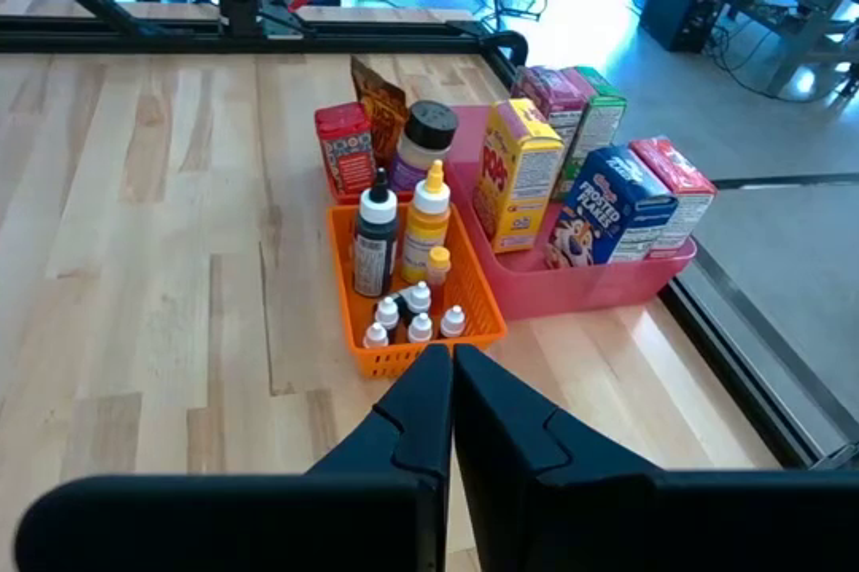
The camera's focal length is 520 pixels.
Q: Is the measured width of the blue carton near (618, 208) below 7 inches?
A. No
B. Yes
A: B.
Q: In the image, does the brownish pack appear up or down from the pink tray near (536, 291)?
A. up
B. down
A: A.
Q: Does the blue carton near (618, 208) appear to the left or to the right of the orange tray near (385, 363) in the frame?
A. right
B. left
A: A.
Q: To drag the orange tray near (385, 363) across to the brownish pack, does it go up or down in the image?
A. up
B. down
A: A.
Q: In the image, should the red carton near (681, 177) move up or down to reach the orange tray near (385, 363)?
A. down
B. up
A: A.
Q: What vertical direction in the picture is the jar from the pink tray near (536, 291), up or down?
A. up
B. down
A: A.
